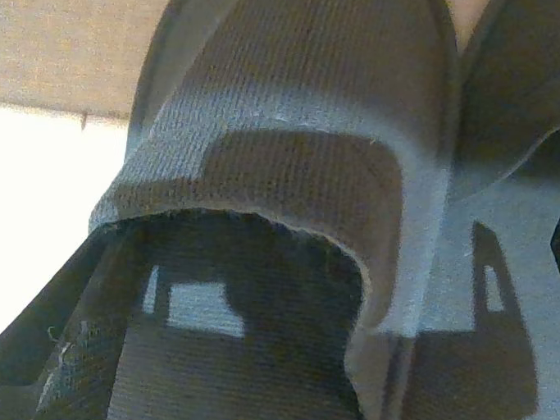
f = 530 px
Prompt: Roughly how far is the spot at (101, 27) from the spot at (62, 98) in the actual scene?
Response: Around 3.1 centimetres.

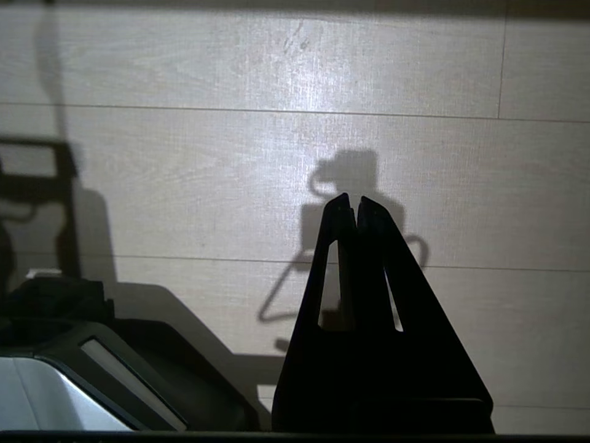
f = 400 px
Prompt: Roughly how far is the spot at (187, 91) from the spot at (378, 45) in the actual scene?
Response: Around 24.6 centimetres.

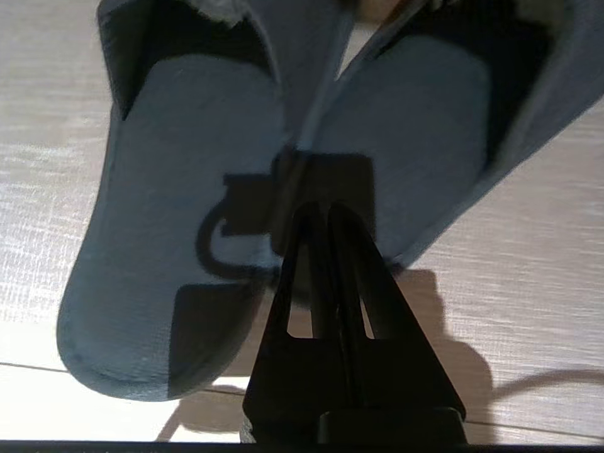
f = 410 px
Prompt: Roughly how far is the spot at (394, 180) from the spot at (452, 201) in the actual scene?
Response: Around 2.7 centimetres.

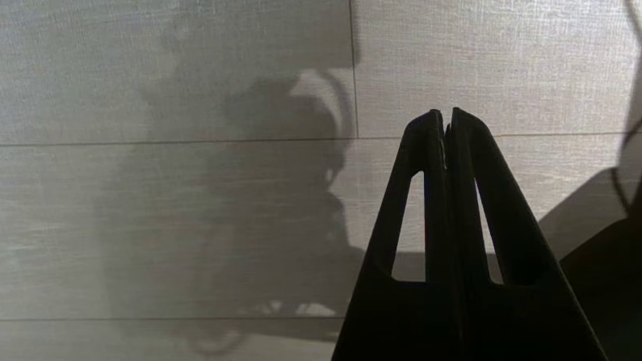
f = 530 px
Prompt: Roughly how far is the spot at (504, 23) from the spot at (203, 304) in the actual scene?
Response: Around 40.3 centimetres.

